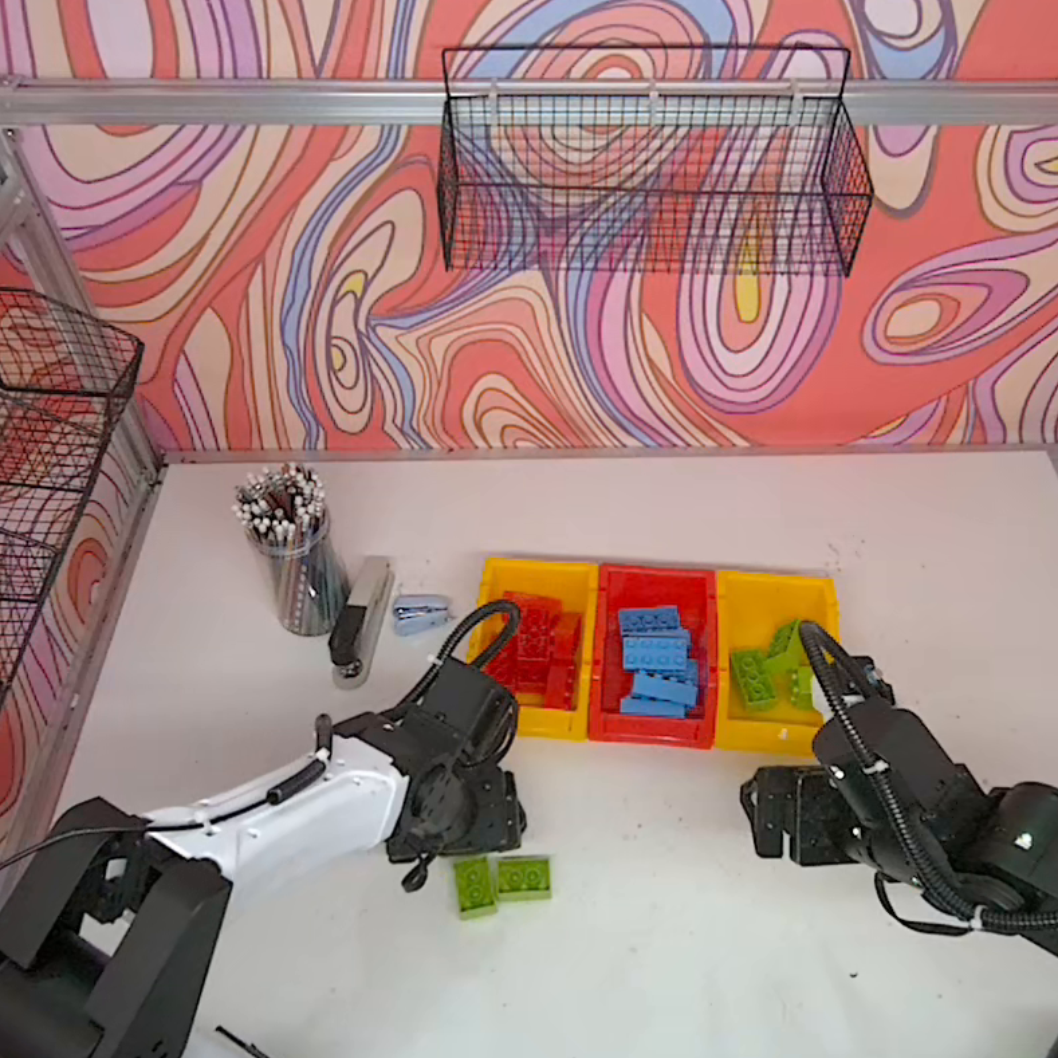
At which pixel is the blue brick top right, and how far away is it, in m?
(647, 633), 1.038 m
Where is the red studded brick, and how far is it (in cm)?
(563, 681), 98.8 cm
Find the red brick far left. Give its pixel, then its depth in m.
(558, 641), 0.996 m
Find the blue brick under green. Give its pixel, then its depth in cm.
(669, 660), 99.8 cm
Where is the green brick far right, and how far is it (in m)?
(755, 672), 1.013 m
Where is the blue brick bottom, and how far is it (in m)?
(661, 692), 0.975 m
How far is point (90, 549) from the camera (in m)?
1.156
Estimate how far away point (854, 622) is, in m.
1.093
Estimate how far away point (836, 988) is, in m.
0.832
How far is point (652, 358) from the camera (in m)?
1.194
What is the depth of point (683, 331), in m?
1.163
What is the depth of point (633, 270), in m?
1.104
